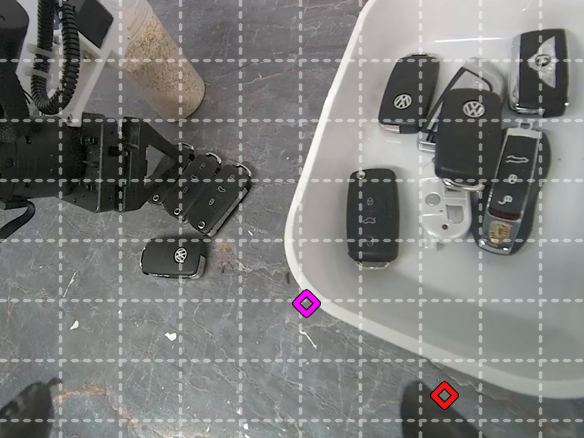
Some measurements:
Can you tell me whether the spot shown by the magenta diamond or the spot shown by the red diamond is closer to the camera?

spot shown by the red diamond

